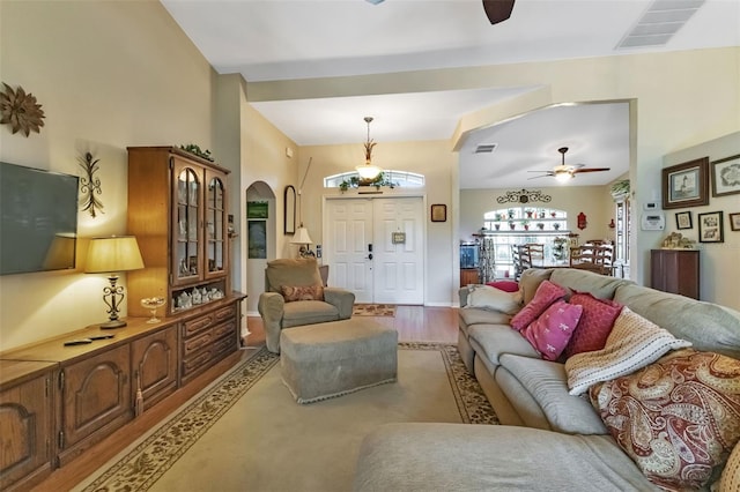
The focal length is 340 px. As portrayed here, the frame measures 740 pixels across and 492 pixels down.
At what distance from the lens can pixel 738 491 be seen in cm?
94

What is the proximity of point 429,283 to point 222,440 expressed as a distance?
15.2ft

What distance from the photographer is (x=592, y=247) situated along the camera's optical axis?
538 cm

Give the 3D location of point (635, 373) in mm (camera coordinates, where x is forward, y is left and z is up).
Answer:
(1461, -1146, -552)

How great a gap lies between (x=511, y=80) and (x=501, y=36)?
62 cm

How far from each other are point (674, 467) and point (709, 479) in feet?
0.33

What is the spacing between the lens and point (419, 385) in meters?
2.85

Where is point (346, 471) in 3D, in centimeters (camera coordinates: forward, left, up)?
(178, 12, -119)

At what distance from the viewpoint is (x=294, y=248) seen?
616 cm

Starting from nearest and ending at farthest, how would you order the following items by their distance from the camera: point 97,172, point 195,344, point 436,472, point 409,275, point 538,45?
point 436,472
point 97,172
point 195,344
point 538,45
point 409,275

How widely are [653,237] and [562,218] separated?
522cm

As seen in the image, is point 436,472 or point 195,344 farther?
point 195,344

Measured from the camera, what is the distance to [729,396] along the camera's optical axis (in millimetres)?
1109

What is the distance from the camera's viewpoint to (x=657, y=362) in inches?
56.3

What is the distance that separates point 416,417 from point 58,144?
3.03 meters

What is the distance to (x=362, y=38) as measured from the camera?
3623 millimetres

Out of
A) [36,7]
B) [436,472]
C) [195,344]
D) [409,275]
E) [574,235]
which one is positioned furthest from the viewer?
[574,235]

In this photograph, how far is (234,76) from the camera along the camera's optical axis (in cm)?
427

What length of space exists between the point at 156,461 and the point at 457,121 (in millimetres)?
5184

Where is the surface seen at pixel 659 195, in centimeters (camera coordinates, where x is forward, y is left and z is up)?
(393, -337, 58)

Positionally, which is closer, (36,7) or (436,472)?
(436,472)

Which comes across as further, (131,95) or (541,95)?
(541,95)

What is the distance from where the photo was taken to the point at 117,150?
273 cm
